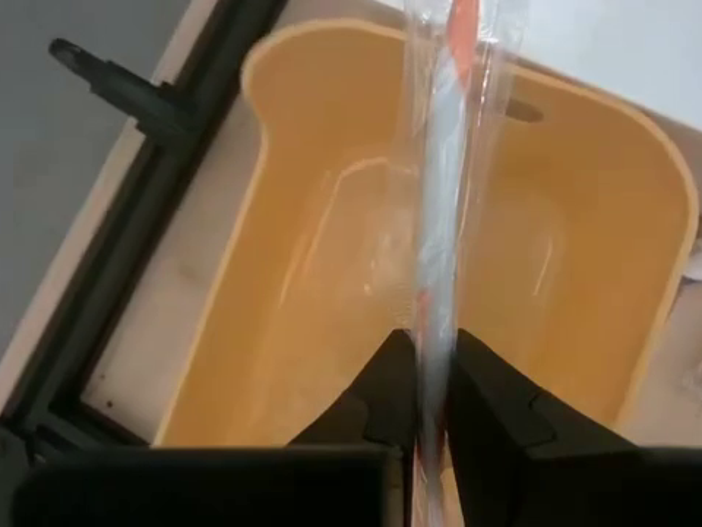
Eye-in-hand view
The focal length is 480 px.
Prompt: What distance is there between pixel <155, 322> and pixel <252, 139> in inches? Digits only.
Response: 4.0

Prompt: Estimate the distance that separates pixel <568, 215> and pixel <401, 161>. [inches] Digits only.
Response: 3.1

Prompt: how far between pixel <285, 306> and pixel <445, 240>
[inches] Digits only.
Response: 5.7

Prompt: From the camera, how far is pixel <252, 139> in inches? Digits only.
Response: 9.2

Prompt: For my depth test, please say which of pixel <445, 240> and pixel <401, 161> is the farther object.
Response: pixel <401, 161>

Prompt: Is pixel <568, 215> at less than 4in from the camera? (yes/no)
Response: no

